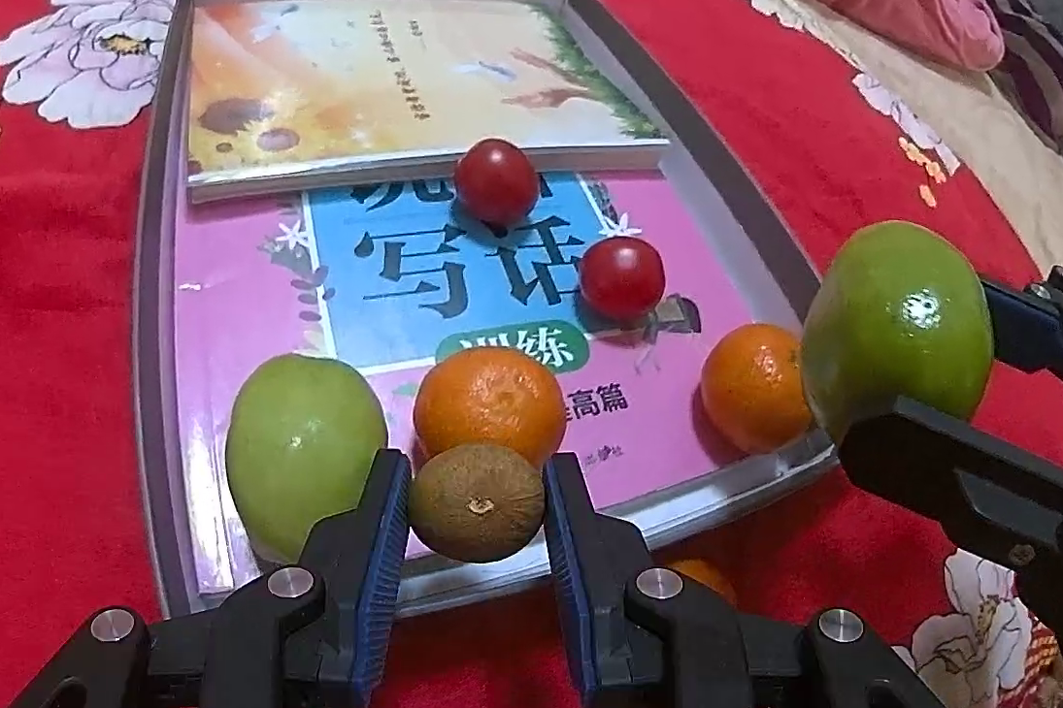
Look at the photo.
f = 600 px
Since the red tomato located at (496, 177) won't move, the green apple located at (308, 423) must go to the right in the image to meet it.
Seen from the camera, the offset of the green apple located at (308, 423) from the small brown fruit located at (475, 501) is 4 cm left, 1 cm up and 2 cm forward.
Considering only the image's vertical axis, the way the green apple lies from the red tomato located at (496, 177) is down.
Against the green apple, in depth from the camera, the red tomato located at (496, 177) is farther.
